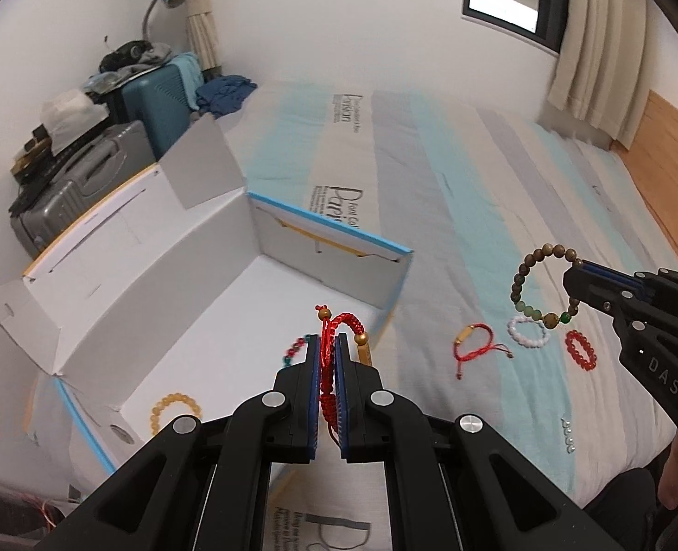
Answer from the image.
1. What's the range from the camera to the spot at column 107, row 410? Tell me briefly.
Roughly 23.0 cm.
2. What's the range from the camera to the spot at column 541, row 185? Tell me briefly.
Roughly 68.3 cm.
3. What's the range from the camera to the spot at column 188, row 186? Tell me briefly.
Roughly 43.0 cm.
4. What's the range from the camera to the spot at column 147, row 224? Tell me briefly.
Roughly 43.2 cm.
